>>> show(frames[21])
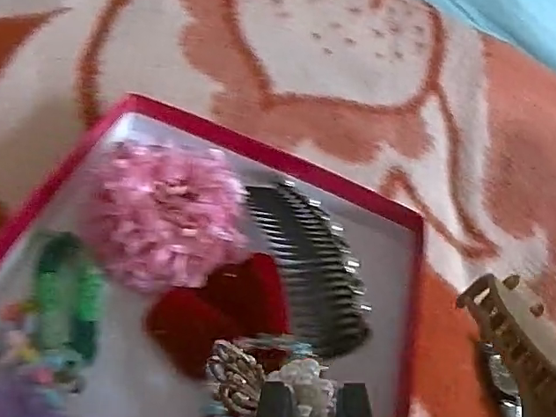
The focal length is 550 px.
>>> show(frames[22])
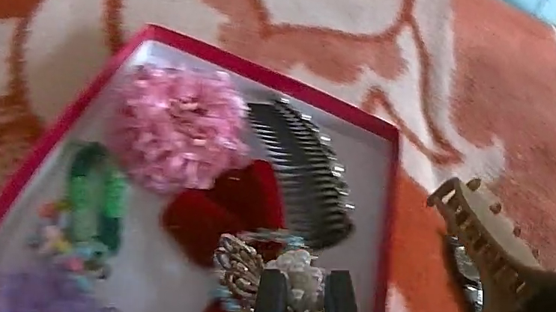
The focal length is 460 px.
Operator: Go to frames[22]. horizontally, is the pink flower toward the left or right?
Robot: left
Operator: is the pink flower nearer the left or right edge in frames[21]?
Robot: left
